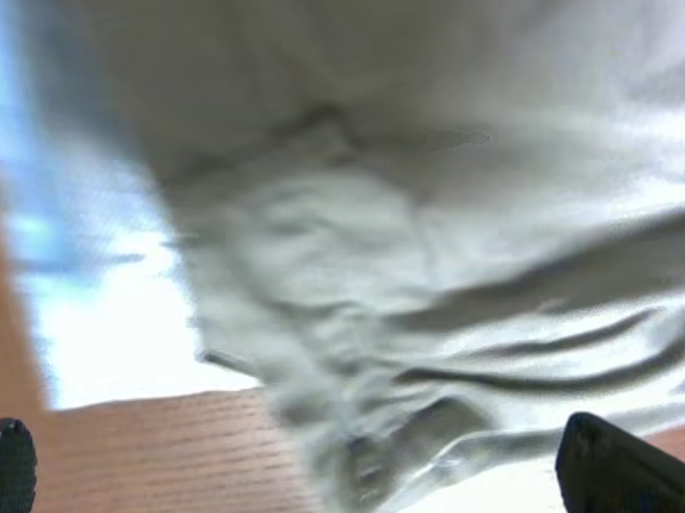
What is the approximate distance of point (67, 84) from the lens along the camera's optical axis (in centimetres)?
15.2

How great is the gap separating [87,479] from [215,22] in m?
0.154

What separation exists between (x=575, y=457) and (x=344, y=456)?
0.340 feet

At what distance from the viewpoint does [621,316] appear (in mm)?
175

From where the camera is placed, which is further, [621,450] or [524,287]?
[524,287]

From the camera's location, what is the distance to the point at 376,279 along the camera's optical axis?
16.9 cm

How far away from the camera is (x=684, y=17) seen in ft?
0.513

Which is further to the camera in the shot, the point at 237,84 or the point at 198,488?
the point at 198,488

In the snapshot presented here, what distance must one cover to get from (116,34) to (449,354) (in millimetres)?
137

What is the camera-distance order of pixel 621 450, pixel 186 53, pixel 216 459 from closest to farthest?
pixel 621 450 → pixel 186 53 → pixel 216 459

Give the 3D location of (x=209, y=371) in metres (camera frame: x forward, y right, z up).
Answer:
(0.174, -0.043, -0.037)

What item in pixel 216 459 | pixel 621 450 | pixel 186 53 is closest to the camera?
pixel 621 450

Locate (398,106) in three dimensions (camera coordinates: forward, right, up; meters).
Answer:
(0.158, 0.015, 0.043)

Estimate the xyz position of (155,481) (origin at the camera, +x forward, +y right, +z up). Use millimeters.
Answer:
(182, -64, -77)

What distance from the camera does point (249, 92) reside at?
0.155 m

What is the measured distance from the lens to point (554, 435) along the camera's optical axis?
18.3 cm

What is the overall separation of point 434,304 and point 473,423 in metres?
0.042

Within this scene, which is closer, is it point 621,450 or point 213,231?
point 621,450

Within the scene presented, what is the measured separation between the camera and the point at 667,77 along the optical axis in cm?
16.0

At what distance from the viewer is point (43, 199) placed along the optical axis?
159 mm

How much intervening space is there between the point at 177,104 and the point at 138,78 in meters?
0.013

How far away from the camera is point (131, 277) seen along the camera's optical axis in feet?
0.544

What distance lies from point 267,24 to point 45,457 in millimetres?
158
